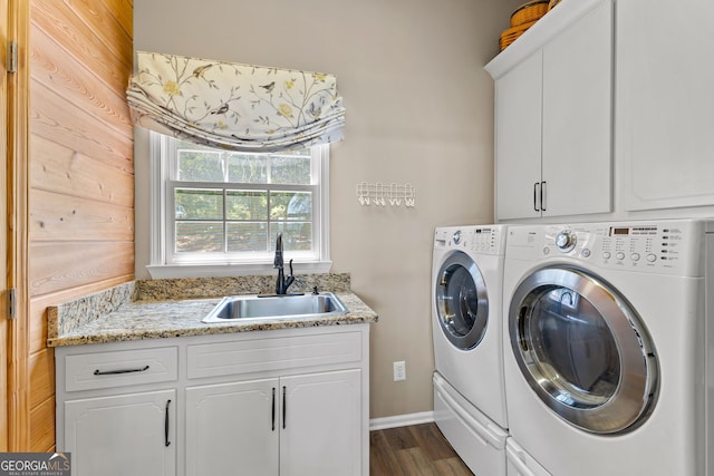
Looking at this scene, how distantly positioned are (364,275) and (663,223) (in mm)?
1445

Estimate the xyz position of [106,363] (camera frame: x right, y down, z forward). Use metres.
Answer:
(-0.97, 0.49, 1.23)

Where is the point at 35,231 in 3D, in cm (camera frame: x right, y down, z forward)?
(-111, -2, 110)

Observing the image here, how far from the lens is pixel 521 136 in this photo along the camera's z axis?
1916 millimetres

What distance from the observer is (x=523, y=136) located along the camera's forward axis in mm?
1896

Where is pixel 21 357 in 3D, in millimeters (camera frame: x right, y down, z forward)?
(-1112, 396, 1052)

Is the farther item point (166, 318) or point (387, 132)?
point (387, 132)

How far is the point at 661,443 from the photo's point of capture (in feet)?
2.82

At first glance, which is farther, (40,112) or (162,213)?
(162,213)

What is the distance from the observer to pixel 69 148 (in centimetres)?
127

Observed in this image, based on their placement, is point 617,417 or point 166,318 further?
point 166,318

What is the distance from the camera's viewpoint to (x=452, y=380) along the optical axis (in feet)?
6.09

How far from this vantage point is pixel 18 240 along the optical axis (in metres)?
1.04

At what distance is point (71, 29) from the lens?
1.29 m

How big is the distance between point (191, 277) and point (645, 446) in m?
2.03

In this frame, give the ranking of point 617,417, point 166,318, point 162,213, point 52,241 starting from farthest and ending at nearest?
point 162,213 > point 166,318 > point 52,241 > point 617,417

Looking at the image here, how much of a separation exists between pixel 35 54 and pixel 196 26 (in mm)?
924

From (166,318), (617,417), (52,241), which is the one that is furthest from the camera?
(166,318)

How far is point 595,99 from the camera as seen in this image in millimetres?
1446

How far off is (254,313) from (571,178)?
1.81 meters

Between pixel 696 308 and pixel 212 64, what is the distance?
221 centimetres

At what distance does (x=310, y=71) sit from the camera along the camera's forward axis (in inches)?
76.0

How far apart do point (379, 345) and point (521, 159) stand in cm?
145
